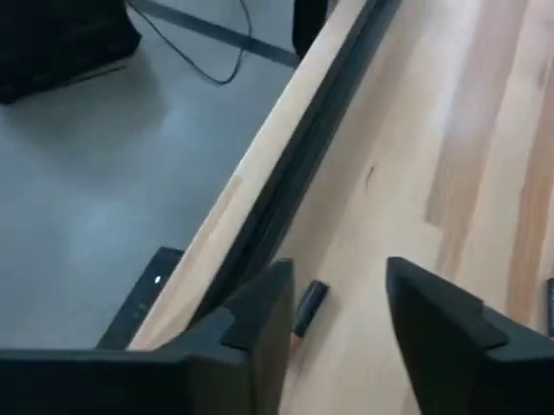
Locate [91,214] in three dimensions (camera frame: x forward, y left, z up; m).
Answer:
(1.180, 0.556, -0.023)

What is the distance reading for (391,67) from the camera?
0.250 metres

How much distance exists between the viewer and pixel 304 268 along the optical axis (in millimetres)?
196

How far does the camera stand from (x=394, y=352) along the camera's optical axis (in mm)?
178

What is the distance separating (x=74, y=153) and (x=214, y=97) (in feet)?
1.610

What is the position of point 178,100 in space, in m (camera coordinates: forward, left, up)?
(1.349, 0.342, 0.374)

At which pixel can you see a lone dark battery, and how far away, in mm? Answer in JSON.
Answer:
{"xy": [308, 306], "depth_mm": 185}

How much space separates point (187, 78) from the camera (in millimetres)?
1387

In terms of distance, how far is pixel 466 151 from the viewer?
8.76 inches

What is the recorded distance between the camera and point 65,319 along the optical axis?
105.7 centimetres

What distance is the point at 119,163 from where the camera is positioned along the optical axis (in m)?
1.252

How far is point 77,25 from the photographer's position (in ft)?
4.189

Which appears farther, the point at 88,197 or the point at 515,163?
the point at 88,197

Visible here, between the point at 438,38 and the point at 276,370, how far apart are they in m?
0.268

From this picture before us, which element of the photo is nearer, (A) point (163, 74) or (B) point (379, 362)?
(B) point (379, 362)

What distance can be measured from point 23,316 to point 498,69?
1.234 metres

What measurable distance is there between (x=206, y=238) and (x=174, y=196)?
1.036m

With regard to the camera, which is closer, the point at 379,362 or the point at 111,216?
the point at 379,362
